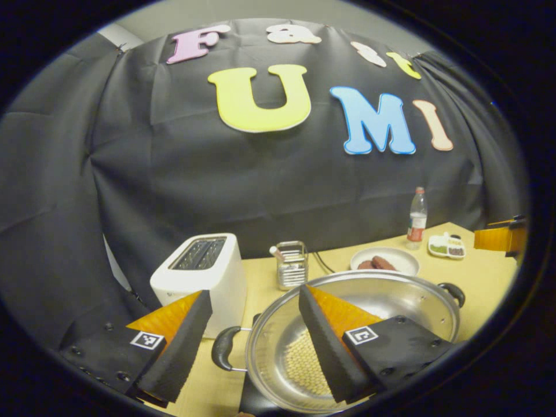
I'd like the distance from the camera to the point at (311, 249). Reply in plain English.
From the viewpoint of this photo, the point at (311, 249) is 638 mm away.

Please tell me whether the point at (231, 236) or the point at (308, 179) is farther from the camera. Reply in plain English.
Between the point at (231, 236) and the point at (308, 179), the object deeper in the scene is the point at (308, 179).

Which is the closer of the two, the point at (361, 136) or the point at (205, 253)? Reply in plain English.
Of the point at (361, 136) and the point at (205, 253), the camera is closer to the point at (205, 253).

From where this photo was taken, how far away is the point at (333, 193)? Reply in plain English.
The camera is separated from the point at (333, 193) by 597 mm.

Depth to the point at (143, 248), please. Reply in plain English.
The distance between the lens and the point at (143, 248) is 545 mm.

